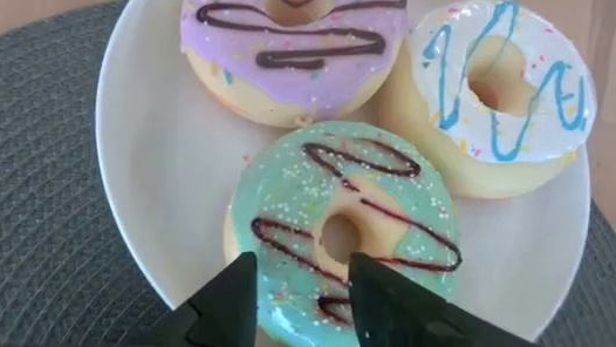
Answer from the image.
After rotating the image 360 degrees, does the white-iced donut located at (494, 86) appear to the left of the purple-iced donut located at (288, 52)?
no
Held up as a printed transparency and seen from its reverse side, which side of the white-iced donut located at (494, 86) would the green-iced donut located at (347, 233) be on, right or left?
right
